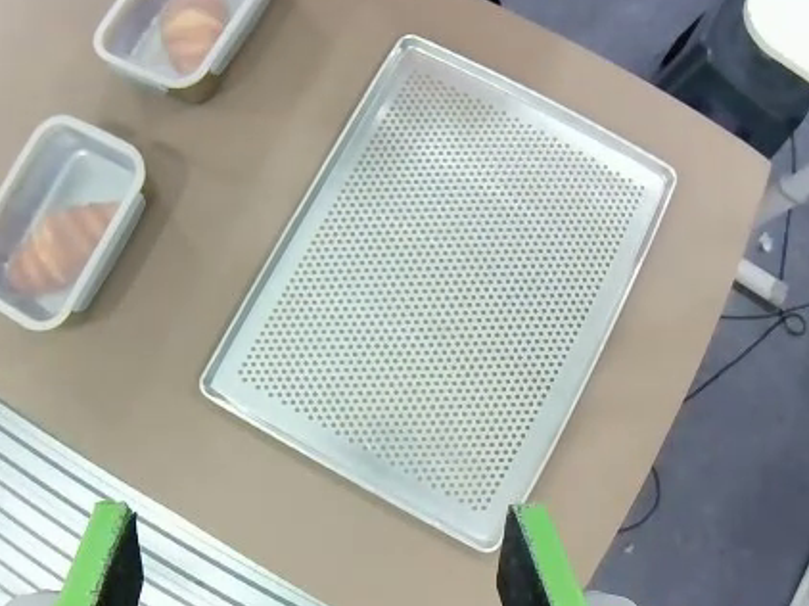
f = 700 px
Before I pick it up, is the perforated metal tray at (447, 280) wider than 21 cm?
yes
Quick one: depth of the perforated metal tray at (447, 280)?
Somewhere near 24.7 in.
